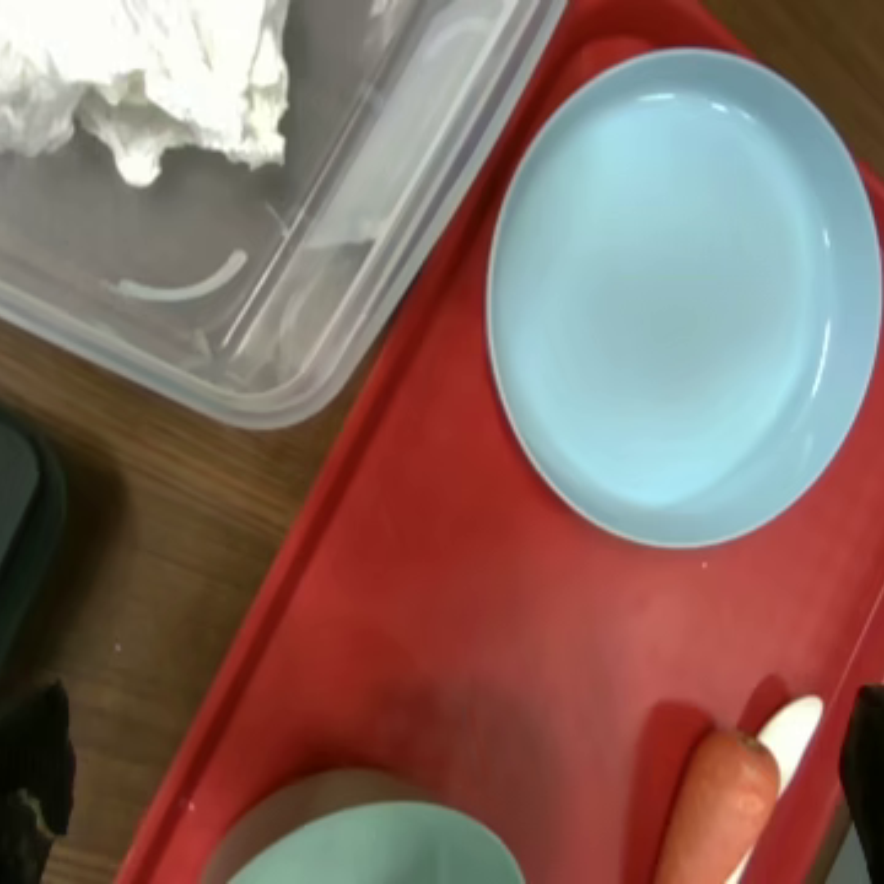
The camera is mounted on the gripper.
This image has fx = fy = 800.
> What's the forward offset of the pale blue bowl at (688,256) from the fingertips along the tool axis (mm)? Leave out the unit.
247
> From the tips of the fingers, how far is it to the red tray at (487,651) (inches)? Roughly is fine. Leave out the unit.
8
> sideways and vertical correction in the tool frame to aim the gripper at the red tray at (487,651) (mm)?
10 to the right, 133 down
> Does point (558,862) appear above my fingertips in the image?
no
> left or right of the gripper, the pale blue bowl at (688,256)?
right
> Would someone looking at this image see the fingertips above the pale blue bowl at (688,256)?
no
